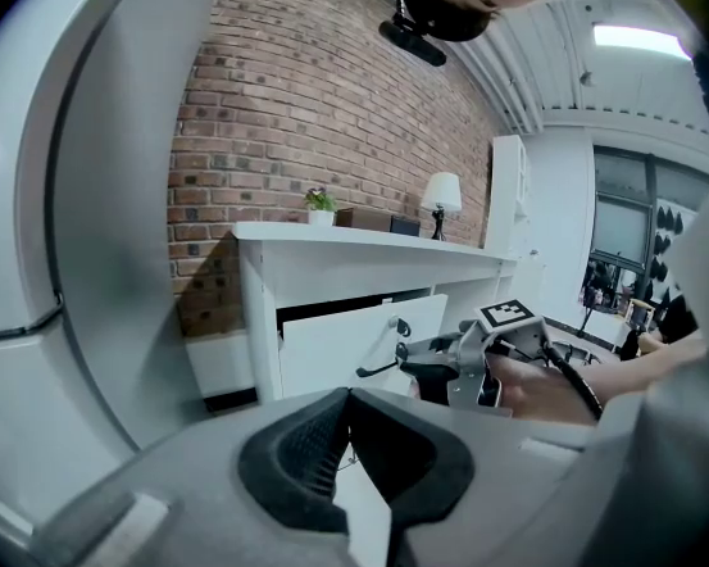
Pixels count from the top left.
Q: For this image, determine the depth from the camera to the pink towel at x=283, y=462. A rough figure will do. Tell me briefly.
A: This photo doesn't show any pink towel.
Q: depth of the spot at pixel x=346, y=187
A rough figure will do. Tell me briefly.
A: Around 825 mm.
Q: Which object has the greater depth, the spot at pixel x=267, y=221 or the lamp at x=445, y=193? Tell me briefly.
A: The lamp at x=445, y=193, I'd say.
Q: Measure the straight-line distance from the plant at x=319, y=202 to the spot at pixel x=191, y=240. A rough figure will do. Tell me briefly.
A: That's roughly 454 mm.
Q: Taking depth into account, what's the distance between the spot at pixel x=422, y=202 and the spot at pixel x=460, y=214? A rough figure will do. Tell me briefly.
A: About 703 mm.
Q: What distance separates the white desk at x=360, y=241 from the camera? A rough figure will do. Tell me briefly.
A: It's roughly 181 mm from the lens.
